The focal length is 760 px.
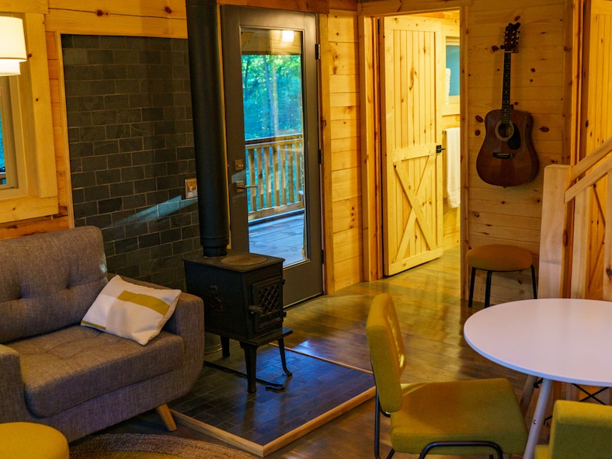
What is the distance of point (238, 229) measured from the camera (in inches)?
187

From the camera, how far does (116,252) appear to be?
13.5 ft

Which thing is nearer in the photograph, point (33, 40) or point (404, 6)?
point (33, 40)

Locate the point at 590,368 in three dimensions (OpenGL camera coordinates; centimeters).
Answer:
(80, -39, -211)

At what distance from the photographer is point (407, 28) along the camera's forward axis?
226 inches

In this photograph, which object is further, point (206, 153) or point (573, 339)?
point (206, 153)

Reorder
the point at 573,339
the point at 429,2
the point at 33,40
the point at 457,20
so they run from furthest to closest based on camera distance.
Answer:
the point at 457,20, the point at 429,2, the point at 33,40, the point at 573,339

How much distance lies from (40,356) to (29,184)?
0.97 metres

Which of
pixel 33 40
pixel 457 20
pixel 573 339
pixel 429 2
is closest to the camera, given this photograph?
pixel 573 339

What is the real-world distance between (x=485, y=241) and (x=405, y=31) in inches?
70.2

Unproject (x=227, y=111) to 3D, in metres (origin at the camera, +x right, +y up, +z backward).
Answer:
(-0.47, 0.71, -4.57)

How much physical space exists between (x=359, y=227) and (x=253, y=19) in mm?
1784

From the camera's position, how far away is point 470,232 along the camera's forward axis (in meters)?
5.11

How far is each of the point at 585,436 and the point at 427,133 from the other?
461 cm

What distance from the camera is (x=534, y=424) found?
236cm

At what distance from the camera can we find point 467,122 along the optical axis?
495 centimetres

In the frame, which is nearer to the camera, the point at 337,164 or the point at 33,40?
the point at 33,40

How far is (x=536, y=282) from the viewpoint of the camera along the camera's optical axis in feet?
15.6

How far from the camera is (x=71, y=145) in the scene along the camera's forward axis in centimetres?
388

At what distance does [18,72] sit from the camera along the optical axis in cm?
259

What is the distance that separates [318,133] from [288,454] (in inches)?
101

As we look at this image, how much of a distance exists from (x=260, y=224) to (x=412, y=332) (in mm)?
1197

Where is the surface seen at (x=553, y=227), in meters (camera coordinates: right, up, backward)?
(0.90, 0.01, -2.71)
